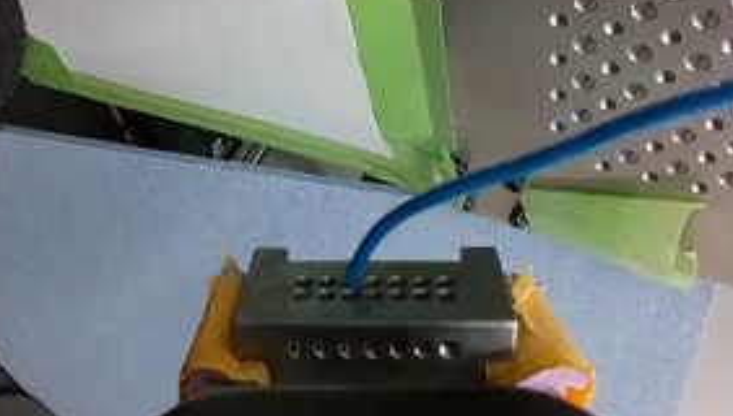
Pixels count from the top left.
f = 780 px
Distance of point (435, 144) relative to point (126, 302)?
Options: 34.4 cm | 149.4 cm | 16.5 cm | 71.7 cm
34.4 cm
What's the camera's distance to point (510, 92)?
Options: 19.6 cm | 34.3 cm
34.3 cm
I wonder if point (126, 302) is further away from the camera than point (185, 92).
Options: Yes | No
Yes
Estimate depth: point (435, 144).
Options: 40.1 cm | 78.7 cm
40.1 cm
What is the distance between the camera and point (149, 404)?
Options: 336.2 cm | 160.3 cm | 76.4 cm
76.4 cm
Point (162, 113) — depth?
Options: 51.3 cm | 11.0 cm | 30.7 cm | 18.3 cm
51.3 cm
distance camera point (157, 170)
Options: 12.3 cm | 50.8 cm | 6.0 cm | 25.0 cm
50.8 cm
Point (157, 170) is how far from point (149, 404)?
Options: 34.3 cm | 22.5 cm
34.3 cm
